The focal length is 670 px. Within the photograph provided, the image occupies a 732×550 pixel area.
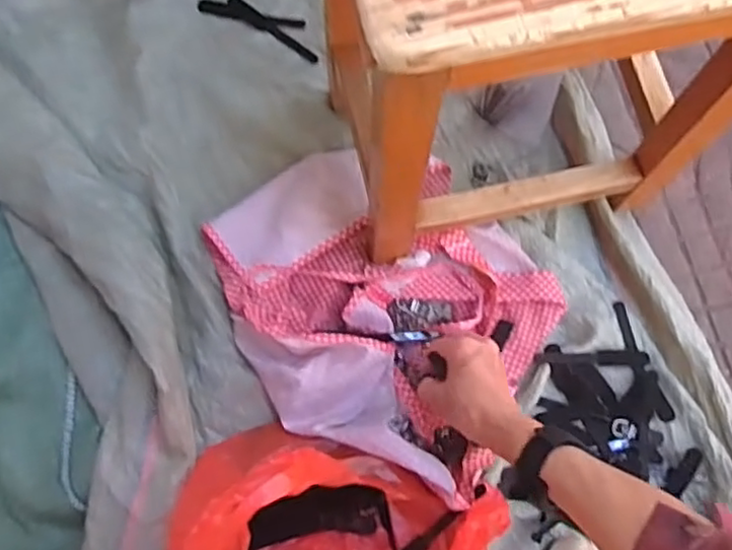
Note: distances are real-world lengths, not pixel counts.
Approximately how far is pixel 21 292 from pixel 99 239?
0.116m

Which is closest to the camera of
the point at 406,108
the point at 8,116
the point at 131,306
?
the point at 406,108

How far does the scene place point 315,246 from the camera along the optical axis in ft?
2.340

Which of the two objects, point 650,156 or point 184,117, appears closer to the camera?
point 650,156

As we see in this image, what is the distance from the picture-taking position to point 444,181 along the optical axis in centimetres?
72.5

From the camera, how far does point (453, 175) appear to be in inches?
29.51

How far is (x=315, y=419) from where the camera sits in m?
0.647

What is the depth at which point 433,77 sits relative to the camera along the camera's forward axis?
410mm

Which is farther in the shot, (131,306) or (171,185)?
(171,185)

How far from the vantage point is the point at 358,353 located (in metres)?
0.648

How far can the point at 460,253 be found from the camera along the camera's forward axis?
2.355 ft

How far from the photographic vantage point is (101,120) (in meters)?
0.732

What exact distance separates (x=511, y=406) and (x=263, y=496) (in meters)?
0.213

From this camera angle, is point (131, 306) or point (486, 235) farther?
point (486, 235)

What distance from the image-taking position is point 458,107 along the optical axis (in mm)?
772

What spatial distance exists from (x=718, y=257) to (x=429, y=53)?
520 mm

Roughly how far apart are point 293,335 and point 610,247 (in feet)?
1.152

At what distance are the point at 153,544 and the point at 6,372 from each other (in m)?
0.231

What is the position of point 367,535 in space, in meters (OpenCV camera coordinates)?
(0.001, 0.253, 0.657)

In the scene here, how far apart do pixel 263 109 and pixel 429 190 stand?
21.6 centimetres

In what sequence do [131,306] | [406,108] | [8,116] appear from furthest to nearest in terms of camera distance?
[8,116] > [131,306] > [406,108]

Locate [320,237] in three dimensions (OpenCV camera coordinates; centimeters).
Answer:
(-4.8, -3.9, 71.6)

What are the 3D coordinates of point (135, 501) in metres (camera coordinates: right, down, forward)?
(-0.209, 0.206, 0.612)
